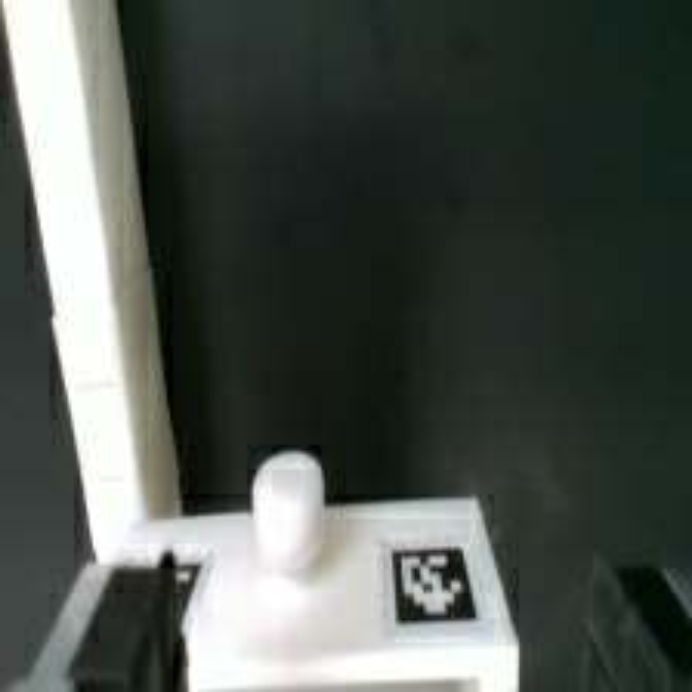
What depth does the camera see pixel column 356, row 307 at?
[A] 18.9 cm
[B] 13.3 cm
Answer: A
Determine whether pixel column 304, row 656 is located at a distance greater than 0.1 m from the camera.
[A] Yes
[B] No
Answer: A
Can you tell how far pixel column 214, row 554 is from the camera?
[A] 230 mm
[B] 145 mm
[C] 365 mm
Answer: B
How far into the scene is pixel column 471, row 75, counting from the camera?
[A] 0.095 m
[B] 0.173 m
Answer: B
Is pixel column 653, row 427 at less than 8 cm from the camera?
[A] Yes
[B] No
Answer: B
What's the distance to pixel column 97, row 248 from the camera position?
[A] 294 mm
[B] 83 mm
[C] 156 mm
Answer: C
